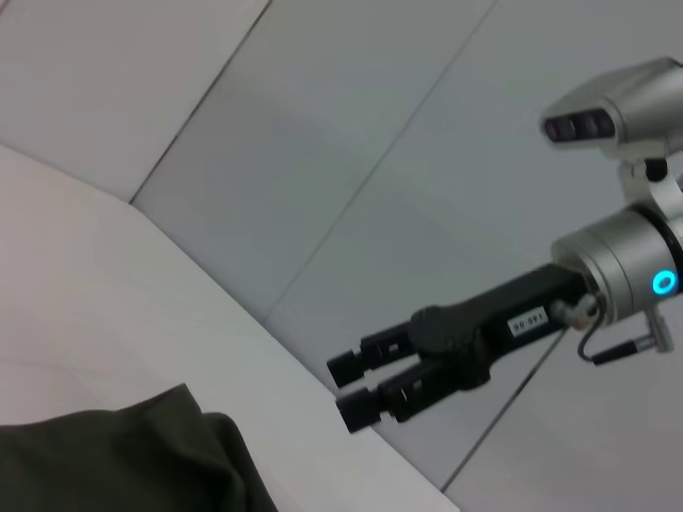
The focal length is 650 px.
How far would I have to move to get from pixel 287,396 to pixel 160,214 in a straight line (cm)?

I'd say 52.6 centimeters.

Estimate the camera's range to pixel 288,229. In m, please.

I'd estimate 1.072 meters.

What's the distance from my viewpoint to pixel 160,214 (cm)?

Depth: 118.7 centimeters.

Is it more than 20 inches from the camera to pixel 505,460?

yes

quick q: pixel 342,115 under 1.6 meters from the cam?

yes

